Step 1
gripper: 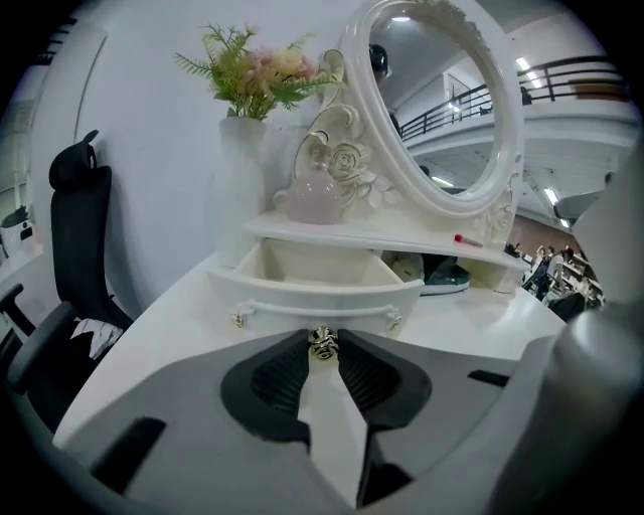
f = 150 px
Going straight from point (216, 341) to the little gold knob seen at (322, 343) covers 109 millimetres.
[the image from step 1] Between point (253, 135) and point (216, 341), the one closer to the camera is point (216, 341).
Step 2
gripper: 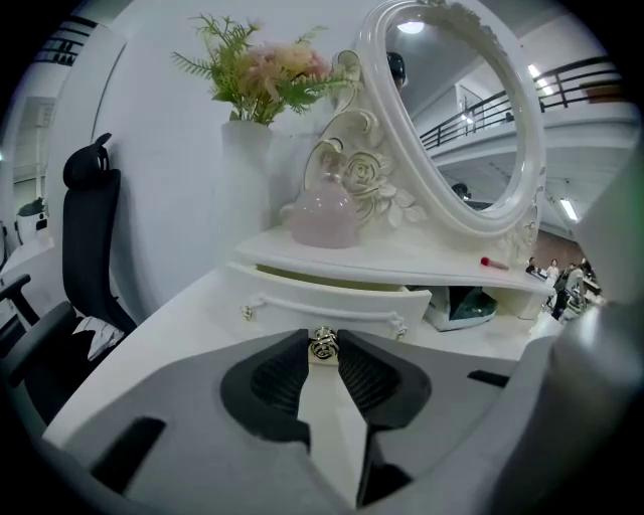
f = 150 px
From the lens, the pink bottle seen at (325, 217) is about 159 millimetres away.
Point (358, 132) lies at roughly 193 millimetres from the camera.
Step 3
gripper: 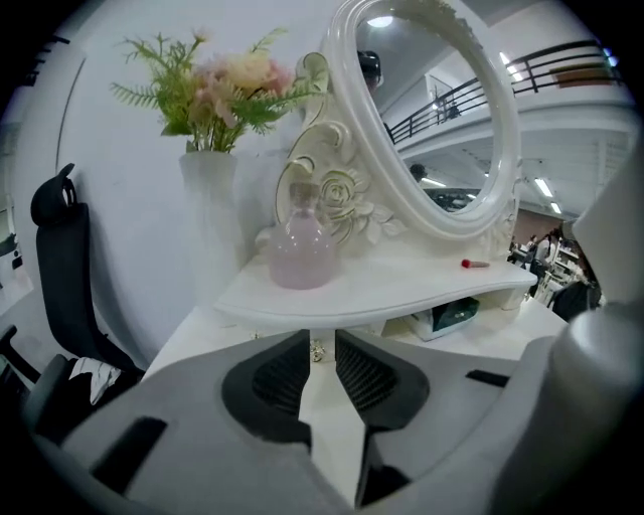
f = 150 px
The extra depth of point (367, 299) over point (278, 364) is 76 millimetres.
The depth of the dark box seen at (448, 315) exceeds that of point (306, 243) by 41 millimetres.
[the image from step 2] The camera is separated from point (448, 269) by 159 millimetres.
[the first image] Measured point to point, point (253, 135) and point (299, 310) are 251 millimetres apart.
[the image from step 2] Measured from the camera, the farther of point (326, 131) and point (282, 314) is point (326, 131).
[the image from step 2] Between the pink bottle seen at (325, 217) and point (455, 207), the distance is 243 millimetres.
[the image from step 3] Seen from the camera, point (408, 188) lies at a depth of 208 millimetres.
